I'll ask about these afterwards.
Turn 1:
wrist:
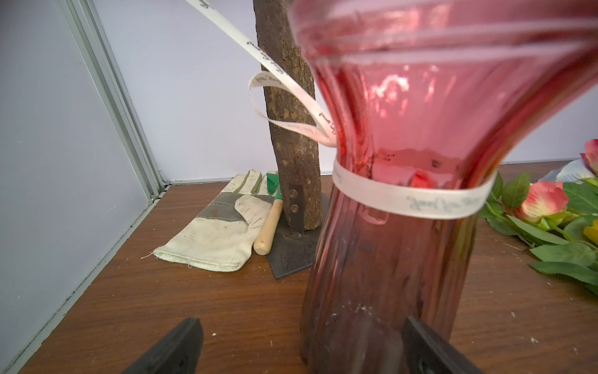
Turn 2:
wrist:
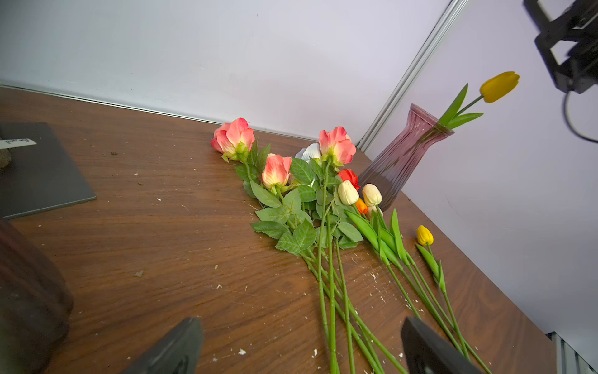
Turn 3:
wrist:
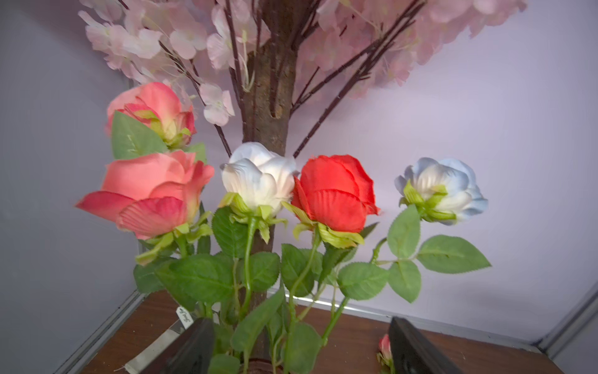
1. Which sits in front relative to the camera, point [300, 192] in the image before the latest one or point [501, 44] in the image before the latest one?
Point [300, 192] in the image before the latest one.
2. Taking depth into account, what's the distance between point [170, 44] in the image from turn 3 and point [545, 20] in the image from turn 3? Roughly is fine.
Roughly 607 mm.
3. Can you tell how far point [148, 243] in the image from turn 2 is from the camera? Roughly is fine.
Roughly 231 mm.
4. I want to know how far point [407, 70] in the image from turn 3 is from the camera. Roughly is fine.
Roughly 264 mm.
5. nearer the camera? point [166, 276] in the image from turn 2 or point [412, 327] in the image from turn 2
Point [412, 327] in the image from turn 2.
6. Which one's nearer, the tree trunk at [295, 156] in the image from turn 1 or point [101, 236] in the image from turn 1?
The tree trunk at [295, 156] in the image from turn 1.
